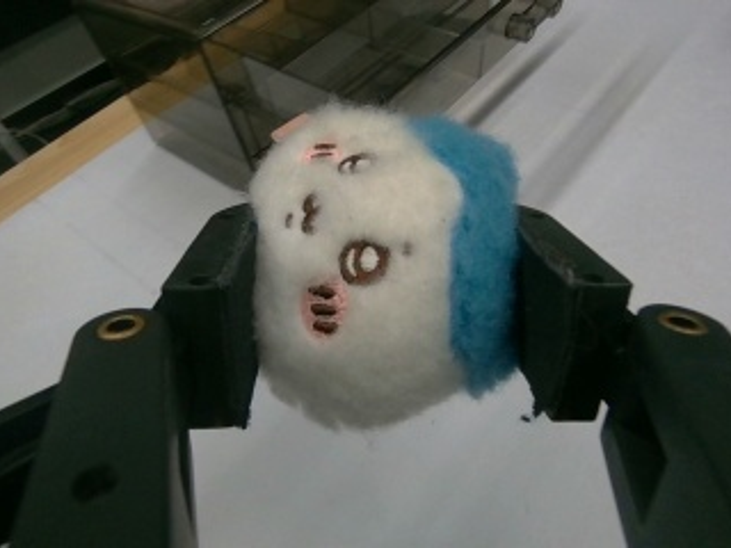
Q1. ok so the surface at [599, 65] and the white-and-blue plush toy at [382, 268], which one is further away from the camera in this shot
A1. the surface at [599, 65]

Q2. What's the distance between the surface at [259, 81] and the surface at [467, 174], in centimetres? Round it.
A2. 16 cm

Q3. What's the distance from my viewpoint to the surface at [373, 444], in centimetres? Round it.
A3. 19 cm

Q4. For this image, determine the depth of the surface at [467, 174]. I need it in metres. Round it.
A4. 0.10 m

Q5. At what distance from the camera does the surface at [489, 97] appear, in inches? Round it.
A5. 13 in

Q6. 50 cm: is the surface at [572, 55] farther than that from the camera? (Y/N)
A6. N

